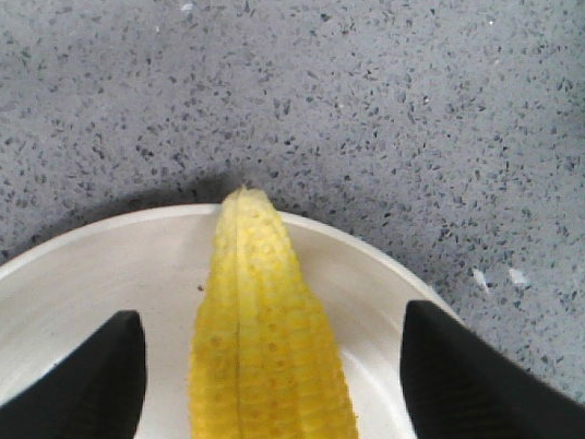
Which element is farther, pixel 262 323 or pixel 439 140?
pixel 439 140

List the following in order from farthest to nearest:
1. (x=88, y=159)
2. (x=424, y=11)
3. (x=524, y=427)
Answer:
(x=424, y=11) > (x=88, y=159) > (x=524, y=427)

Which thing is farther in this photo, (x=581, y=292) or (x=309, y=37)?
(x=581, y=292)

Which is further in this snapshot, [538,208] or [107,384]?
[538,208]

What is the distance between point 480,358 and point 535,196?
129 millimetres

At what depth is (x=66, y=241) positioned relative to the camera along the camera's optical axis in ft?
0.483

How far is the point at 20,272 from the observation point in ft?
0.483

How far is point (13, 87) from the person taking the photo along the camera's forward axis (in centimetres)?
16.9

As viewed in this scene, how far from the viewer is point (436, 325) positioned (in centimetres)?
10.6

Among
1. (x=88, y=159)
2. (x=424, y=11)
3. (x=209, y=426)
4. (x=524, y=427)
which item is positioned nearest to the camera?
(x=524, y=427)

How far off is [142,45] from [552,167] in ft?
0.505

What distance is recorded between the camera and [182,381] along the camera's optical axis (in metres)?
0.177

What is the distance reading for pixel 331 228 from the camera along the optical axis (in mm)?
166

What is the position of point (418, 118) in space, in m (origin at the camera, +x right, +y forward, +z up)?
(0.045, 0.196, 0.036)

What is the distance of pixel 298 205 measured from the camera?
7.34 inches

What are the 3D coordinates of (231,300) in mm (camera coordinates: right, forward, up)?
(-15, 130, -20)

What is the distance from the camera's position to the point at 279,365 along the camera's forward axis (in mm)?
126

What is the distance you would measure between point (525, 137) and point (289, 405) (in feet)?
0.455

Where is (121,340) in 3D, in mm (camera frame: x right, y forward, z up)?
(-32, 100, -22)

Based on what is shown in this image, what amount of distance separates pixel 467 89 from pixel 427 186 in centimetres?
3.9

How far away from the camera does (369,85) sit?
19.3cm

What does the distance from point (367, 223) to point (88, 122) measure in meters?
0.099
